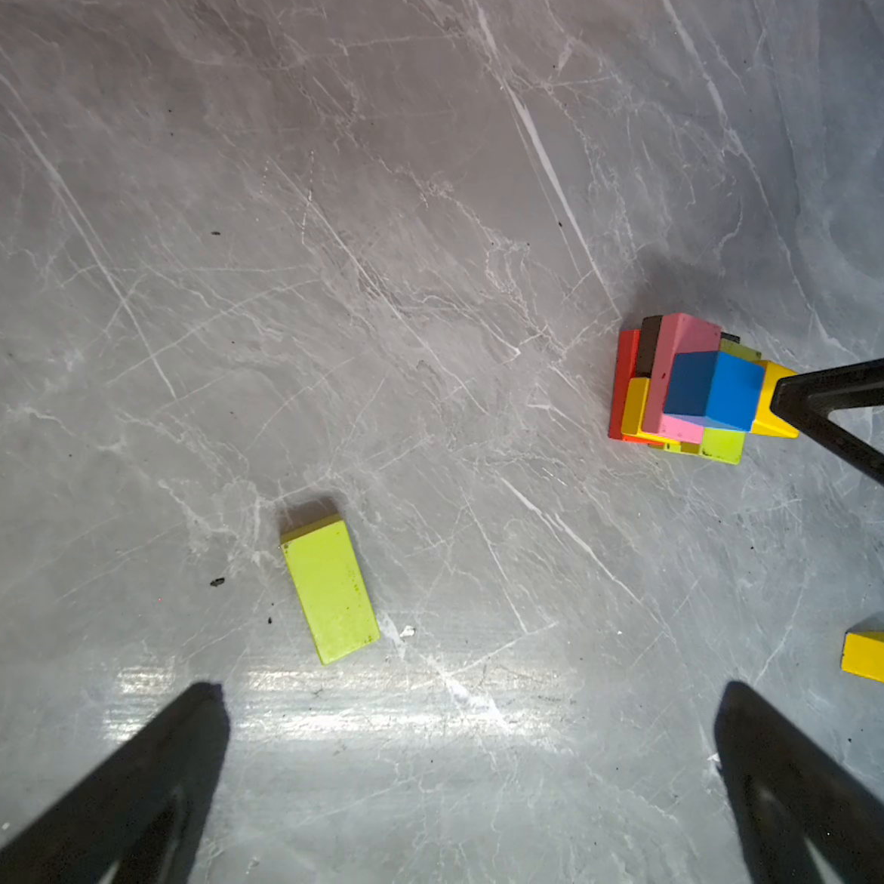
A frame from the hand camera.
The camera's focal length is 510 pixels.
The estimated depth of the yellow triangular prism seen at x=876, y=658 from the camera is 38 cm.
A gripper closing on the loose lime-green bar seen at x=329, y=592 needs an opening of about 3 cm.
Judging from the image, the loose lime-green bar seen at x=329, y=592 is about 6 cm long.
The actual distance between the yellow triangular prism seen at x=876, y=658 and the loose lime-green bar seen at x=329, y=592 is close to 41 cm.
